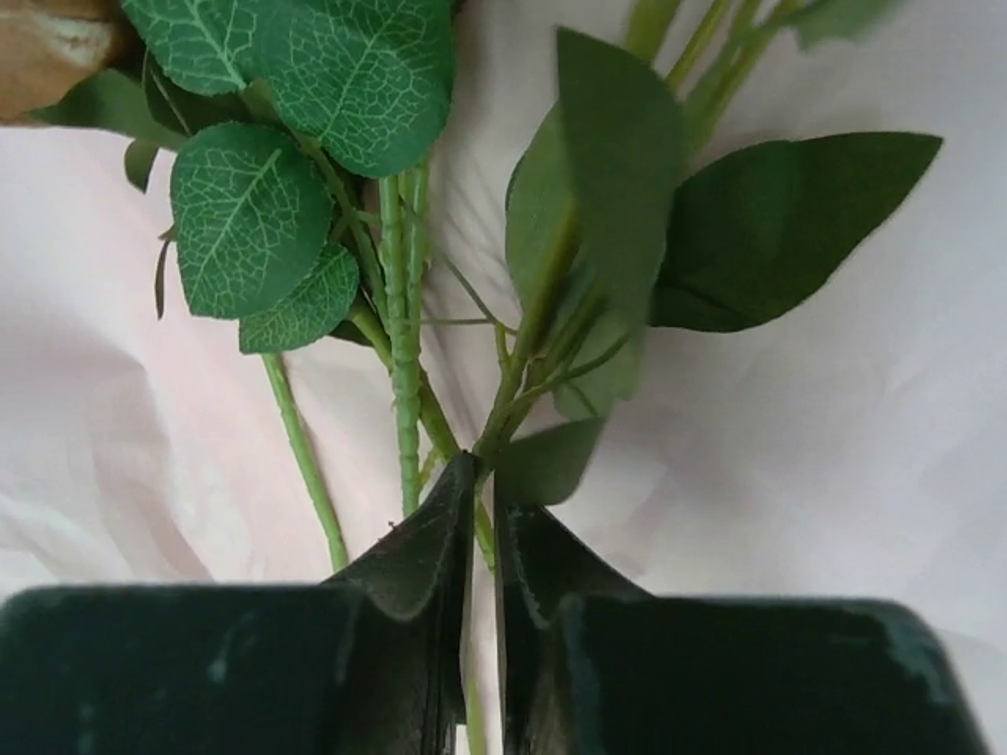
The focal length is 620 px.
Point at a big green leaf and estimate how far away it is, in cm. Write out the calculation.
Location: (249, 200)
Opposite edges: (242, 125), (264, 309)
Size in pixels = sqrt((264 - 242)^2 + (309 - 125)^2) = 185 px
Real size ≈ 3.5 cm
Depth = focal length * real size / size in pixels = 620 * 3.5 / 185 = 11.7 cm
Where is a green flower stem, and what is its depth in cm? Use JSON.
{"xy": [302, 449], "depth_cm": 20.3}
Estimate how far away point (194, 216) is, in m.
0.12
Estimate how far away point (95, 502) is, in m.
0.24
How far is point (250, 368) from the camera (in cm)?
20.6
